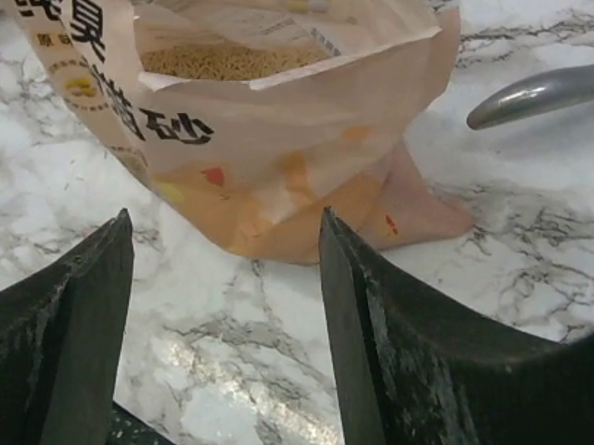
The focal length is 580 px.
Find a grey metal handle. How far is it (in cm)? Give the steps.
Pixel: (556, 90)
Opposite edges: (563, 69), (572, 104)
Apparent span = √((572 - 563)² + (104 - 69)²) = 36 px
Actual span ≈ 1.8 cm
Depth = focal length · actual span / apparent span = 580 · 1.8 / 36 = 29.0 cm
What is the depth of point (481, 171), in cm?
32.9
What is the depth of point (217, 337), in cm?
37.5
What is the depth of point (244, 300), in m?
0.374
